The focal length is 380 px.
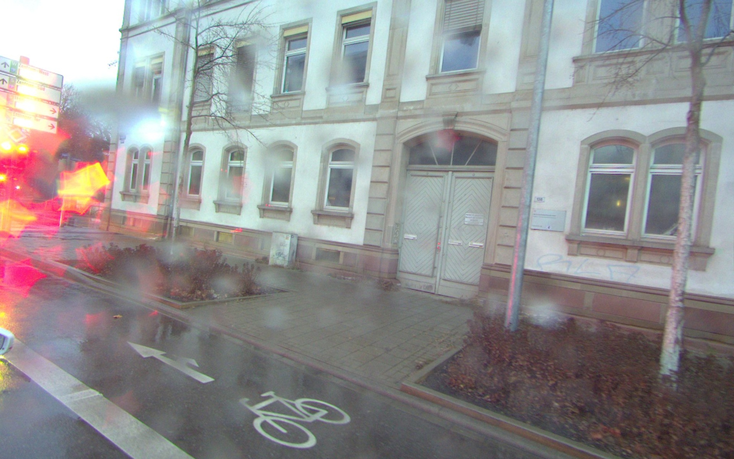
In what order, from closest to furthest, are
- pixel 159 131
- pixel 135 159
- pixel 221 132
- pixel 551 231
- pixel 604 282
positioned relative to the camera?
pixel 604 282 < pixel 551 231 < pixel 221 132 < pixel 159 131 < pixel 135 159

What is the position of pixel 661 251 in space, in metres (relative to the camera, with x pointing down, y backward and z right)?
(0.22, -7.13, 5.54)

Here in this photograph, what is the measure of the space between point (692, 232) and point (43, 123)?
1990cm

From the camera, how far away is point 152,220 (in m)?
16.0

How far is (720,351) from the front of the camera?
6.56 meters

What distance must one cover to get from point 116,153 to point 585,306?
1994 centimetres

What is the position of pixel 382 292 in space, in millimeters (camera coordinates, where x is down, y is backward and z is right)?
(1277, -9504, 338)

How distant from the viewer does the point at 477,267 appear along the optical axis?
9394mm

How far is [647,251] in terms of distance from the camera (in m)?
7.27

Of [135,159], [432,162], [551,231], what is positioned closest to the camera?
[551,231]

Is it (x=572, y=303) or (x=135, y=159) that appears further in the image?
(x=135, y=159)

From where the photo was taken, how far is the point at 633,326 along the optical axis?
7298mm

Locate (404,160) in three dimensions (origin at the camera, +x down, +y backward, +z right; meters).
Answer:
(-2.08, -10.32, 0.97)

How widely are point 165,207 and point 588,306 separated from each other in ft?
50.0

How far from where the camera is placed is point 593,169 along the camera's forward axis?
7975 mm

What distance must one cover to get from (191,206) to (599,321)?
46.4 feet

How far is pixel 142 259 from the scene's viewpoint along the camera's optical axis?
7.62 metres

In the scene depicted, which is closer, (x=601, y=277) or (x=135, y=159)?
(x=601, y=277)

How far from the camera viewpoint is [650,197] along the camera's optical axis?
741 centimetres

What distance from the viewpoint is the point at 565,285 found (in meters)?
7.91

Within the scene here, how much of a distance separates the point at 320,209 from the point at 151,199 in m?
9.15

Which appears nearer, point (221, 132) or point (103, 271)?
point (103, 271)

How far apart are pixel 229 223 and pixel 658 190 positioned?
1250 centimetres
